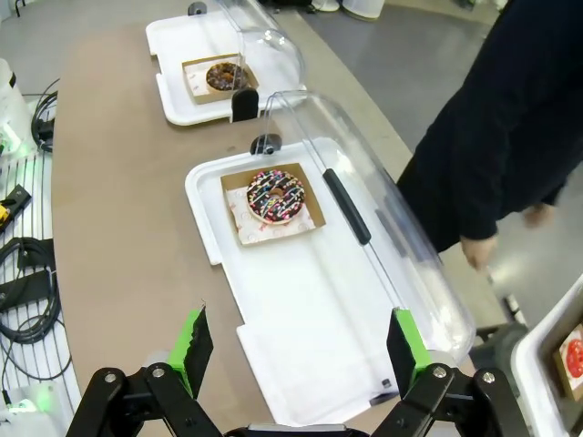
- From the camera's point of view, is the surface at (475, 191) or the surface at (453, 305) farther away?
- The surface at (475, 191).
- Give me the depth of the surface at (245, 276). A rough figure will do.
- 19 inches.
- What's the distance to the surface at (263, 391) from the camera position? A rough figure will do.
- 16 inches.
- Taking depth into account, what's the distance between the surface at (475, 191) and the surface at (453, 305)? A rough figure will do.
- 9 inches.
- Camera-to-surface at (383, 99) range? A rough figure will do.
- 87 inches.
